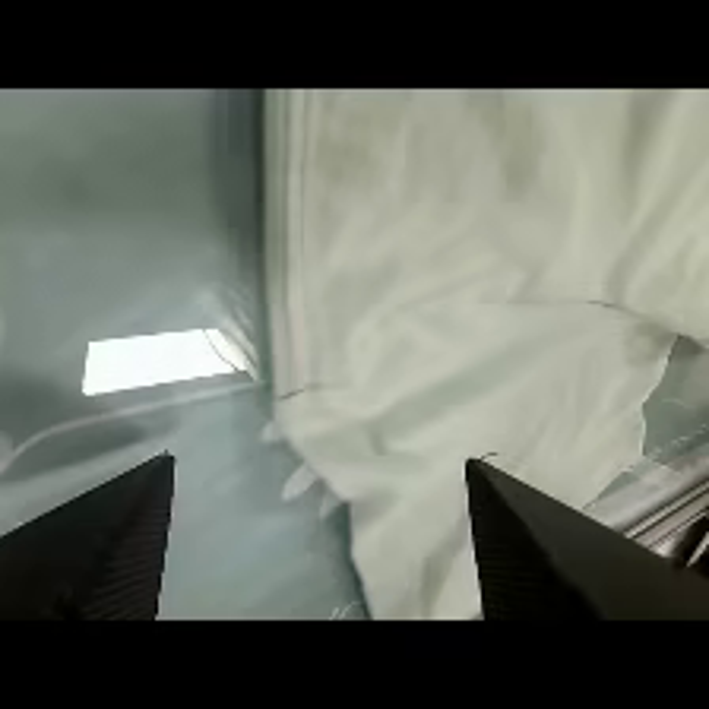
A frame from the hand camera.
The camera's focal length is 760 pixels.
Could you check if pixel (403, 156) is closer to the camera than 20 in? yep
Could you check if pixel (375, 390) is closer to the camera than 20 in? yep
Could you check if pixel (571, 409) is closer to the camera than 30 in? yep
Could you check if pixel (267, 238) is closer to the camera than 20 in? yep
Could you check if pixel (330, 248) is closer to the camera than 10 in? yep
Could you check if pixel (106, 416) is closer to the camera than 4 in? nope
